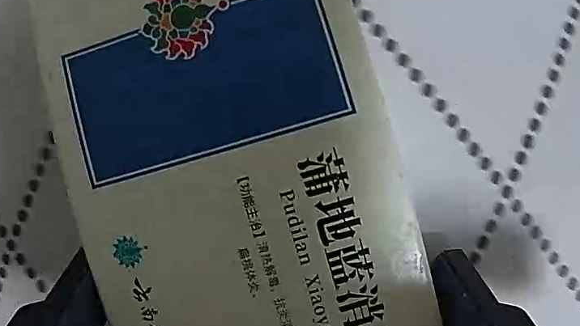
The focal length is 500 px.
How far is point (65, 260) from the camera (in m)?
0.135
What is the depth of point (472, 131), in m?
0.129
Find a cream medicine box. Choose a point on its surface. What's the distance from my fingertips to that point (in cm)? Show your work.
Where the fingertips would meet: pixel (271, 263), depth ≈ 12.9 cm
Cream medicine box: pixel (225, 157), depth ≈ 9.4 cm
Forward = object depth − fingertip depth = 9.4 − 12.9 = -3.5 cm
Right of the fingertips ≈ -0.9 cm
Down from the fingertips ≈ -3.1 cm
Distance = √(forward² + right² + down²) = √((-3.5)² + (-0.9)² + (-3.1)²) = 4.8 cm
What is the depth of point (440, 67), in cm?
13.0
